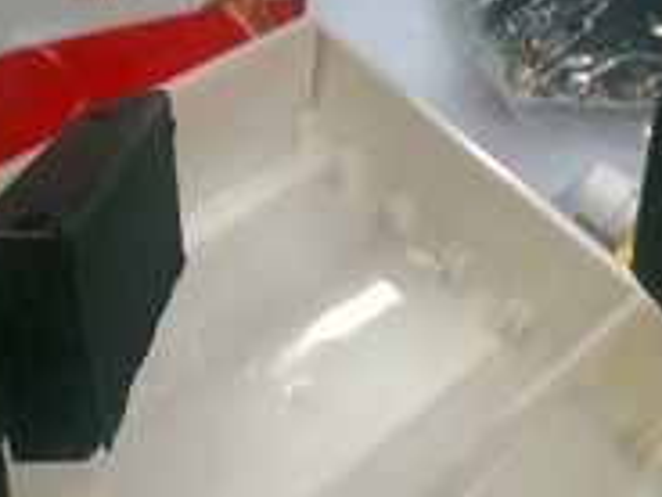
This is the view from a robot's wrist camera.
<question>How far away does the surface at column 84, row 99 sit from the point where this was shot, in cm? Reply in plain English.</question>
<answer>From the lens, the surface at column 84, row 99 is about 21.0 cm away.</answer>
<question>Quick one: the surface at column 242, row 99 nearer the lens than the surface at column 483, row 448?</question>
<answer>No.</answer>
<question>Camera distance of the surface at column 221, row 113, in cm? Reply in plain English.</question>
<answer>The distance between the lens and the surface at column 221, row 113 is 23.5 cm.</answer>
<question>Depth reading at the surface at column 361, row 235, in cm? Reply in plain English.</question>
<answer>Measured from the camera, the surface at column 361, row 235 is 26.0 cm away.</answer>
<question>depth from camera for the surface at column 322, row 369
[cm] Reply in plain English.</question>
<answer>Along the camera's viewing axis, the surface at column 322, row 369 is 23.3 cm out.</answer>
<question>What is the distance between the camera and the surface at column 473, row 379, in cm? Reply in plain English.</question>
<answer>In this image, the depth of the surface at column 473, row 379 is roughly 23.1 cm.</answer>
